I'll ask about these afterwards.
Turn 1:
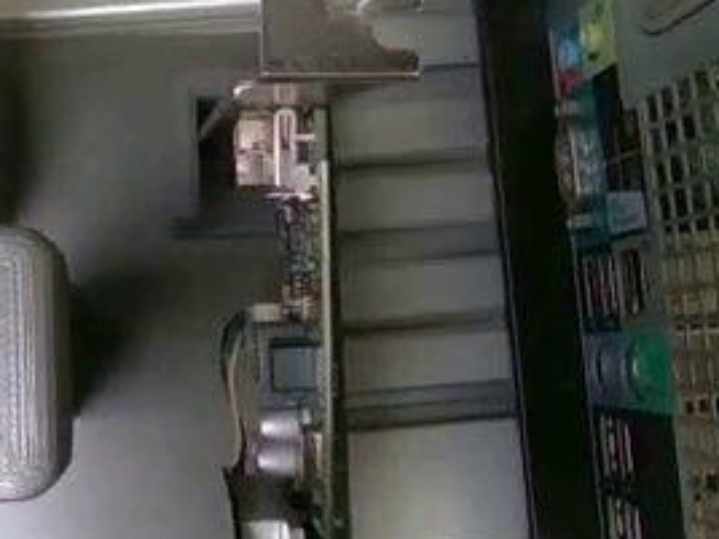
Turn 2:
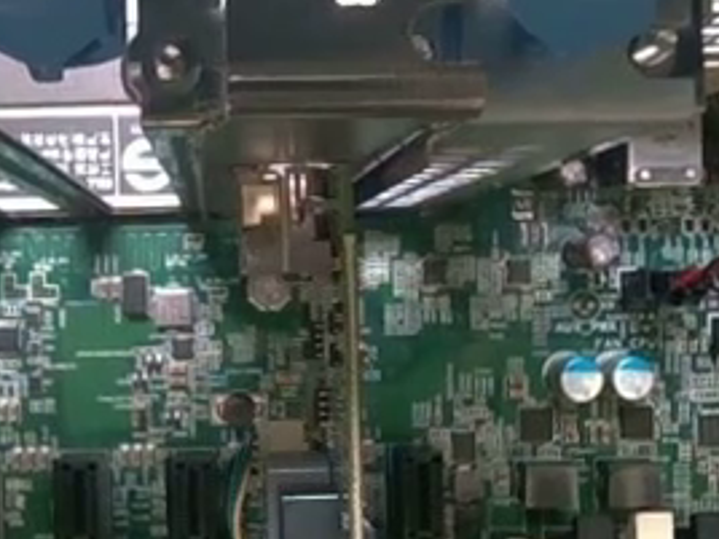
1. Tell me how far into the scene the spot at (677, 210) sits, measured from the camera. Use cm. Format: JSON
{"value_cm": 21}
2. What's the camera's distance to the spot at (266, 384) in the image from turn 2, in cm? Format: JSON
{"value_cm": 20}
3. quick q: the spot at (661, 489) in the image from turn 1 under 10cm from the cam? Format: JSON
{"value": false}
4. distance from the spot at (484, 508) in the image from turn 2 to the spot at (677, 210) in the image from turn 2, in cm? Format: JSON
{"value_cm": 7}
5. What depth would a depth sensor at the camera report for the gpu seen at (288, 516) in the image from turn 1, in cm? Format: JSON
{"value_cm": 17}
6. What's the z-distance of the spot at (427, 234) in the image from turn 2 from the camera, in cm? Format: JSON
{"value_cm": 20}
